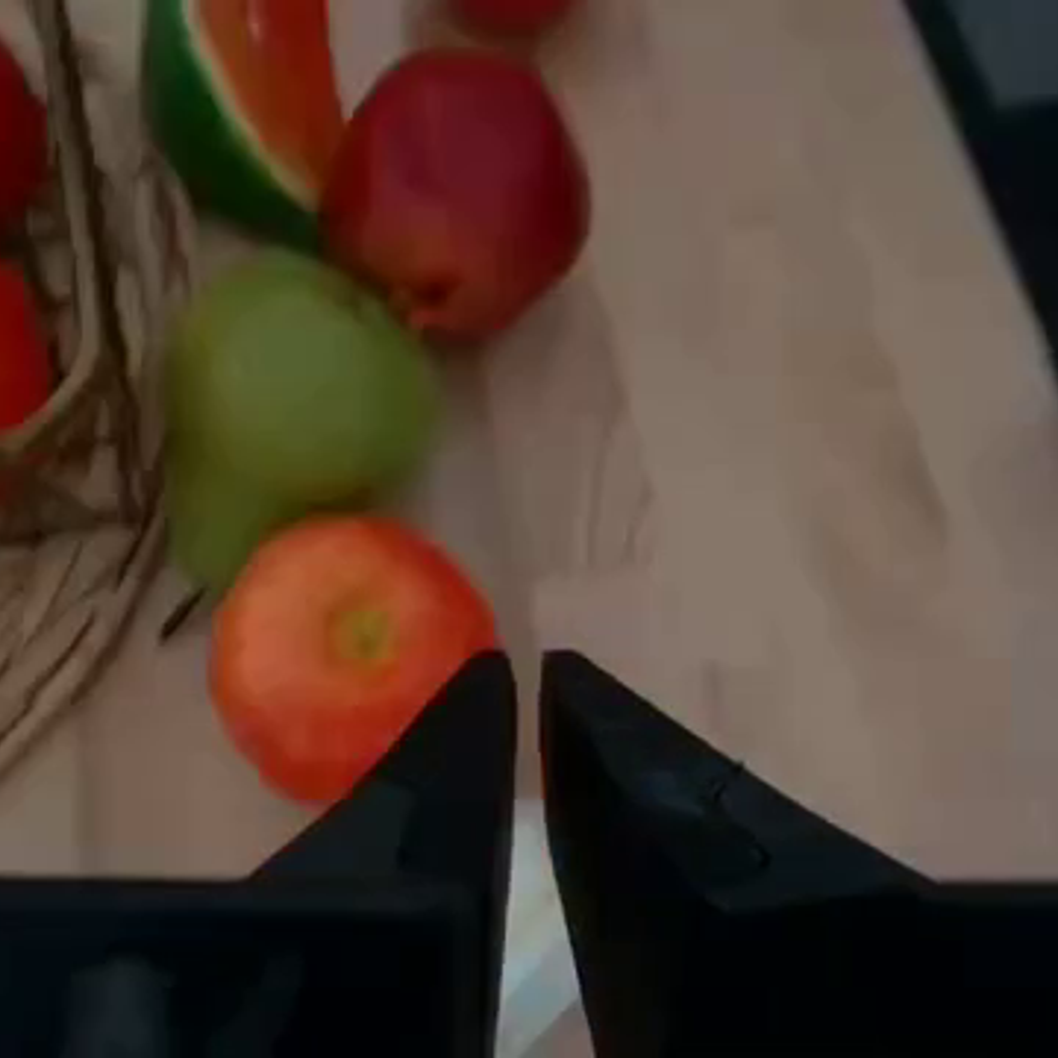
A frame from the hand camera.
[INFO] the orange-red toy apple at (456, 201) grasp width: 0.073 m
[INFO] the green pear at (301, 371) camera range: 0.239 m
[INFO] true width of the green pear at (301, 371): 0.073 m
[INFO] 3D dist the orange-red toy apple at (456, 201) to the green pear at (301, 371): 0.068 m
